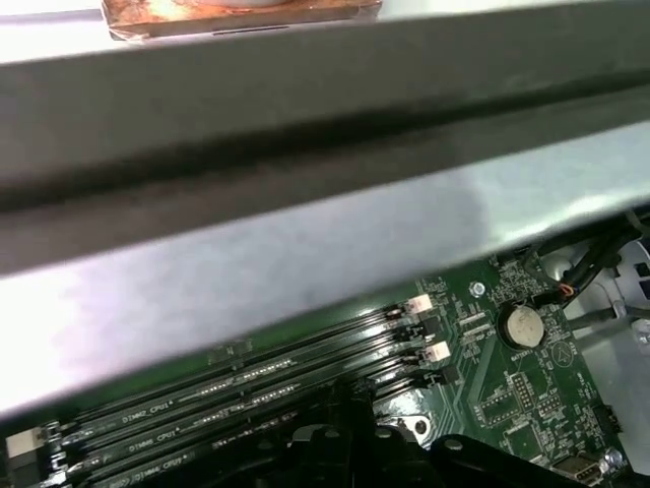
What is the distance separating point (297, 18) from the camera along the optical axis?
23.2cm

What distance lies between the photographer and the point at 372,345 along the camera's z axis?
175mm

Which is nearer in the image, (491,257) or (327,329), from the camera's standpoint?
(327,329)

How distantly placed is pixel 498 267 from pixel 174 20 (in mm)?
211

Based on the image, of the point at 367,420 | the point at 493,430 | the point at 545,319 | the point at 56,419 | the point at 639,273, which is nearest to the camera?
the point at 367,420

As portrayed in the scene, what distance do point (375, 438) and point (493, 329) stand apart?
0.379ft

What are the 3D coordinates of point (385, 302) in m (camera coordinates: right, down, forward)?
(0.028, 0.024, 0.180)

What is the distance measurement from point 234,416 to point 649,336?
232 mm

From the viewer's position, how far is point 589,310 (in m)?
0.229

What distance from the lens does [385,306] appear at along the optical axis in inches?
7.09

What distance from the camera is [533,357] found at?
0.195 meters

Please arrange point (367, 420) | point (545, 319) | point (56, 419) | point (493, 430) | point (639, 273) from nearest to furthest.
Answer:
point (367, 420), point (56, 419), point (493, 430), point (545, 319), point (639, 273)

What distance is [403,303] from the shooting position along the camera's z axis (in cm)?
17.5

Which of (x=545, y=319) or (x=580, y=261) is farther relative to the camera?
(x=580, y=261)

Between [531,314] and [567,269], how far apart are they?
0.056 meters

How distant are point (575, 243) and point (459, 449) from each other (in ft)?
0.620

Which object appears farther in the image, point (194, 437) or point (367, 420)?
point (194, 437)

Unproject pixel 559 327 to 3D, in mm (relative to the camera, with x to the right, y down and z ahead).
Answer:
(120, 40, 203)

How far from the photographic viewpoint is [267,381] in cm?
16.2

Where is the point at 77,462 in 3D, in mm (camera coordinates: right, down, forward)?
(-85, 73, 137)

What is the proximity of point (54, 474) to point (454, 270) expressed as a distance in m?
0.177

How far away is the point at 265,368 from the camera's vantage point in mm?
163

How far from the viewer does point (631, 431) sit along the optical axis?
212mm
